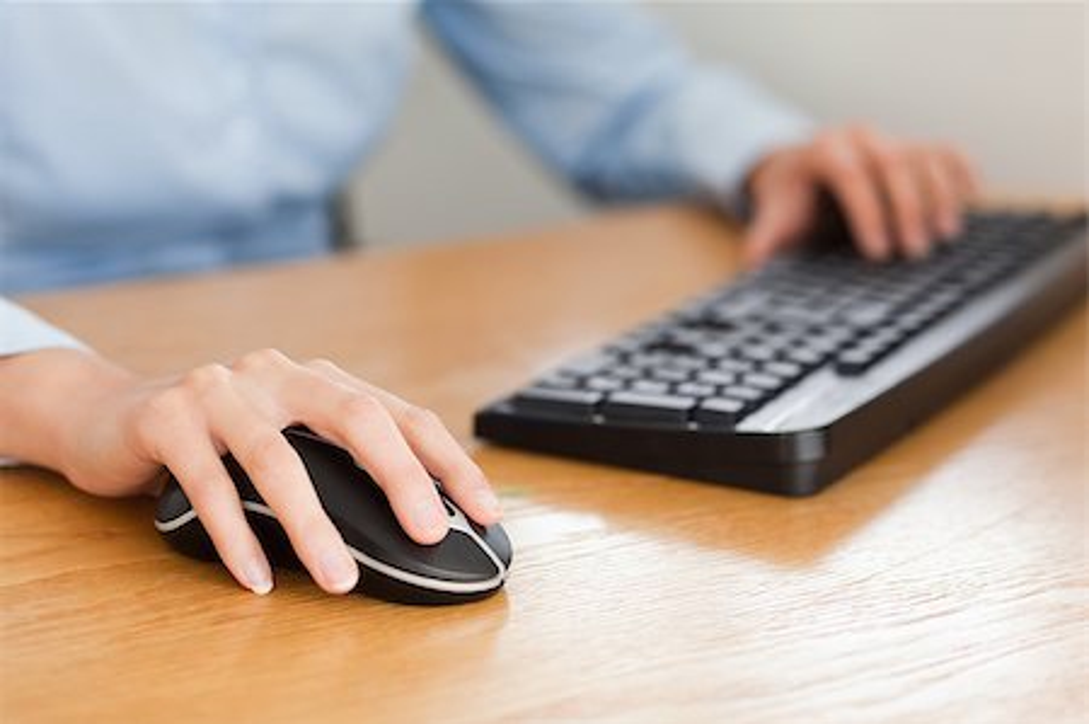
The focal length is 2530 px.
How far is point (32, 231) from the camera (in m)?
1.252
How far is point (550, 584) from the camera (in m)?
0.766
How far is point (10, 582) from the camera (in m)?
0.773
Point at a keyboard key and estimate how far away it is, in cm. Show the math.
Location: (647, 408)
Opposite edges: (601, 408), (690, 408)
Span in the image = 690 − 601 = 89 px
Physical span ≈ 3.0 cm
Distance from the camera = focal length × physical span ÷ span in the image = 2530 × 3.0 ÷ 89 = 85.3 cm
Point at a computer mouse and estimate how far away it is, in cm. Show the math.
Location: (359, 529)
Opposite edges: (165, 487), (509, 567)
Span in the image = √((509 − 165)² + (567 − 487)²) = 353 px
Physical span ≈ 10.4 cm
Distance from the camera = focal length × physical span ÷ span in the image = 2530 × 10.4 ÷ 353 = 74.5 cm
